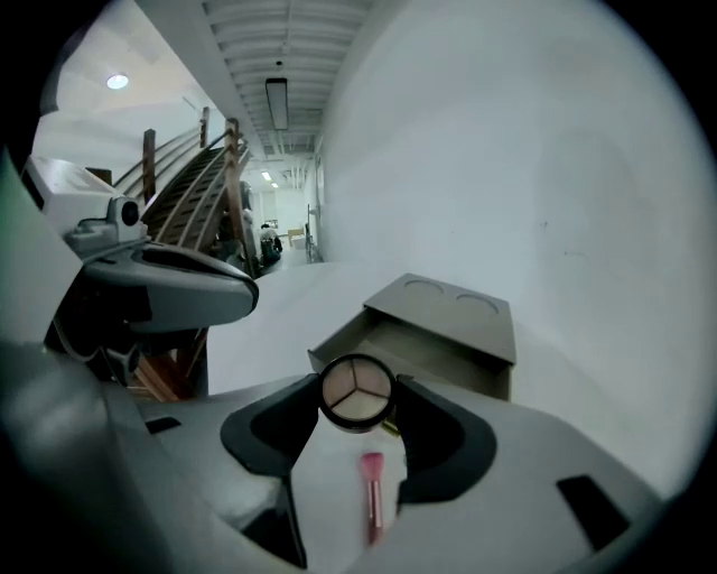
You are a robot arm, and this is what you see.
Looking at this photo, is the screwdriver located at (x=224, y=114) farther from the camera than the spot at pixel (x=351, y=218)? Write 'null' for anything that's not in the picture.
null

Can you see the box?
Yes.

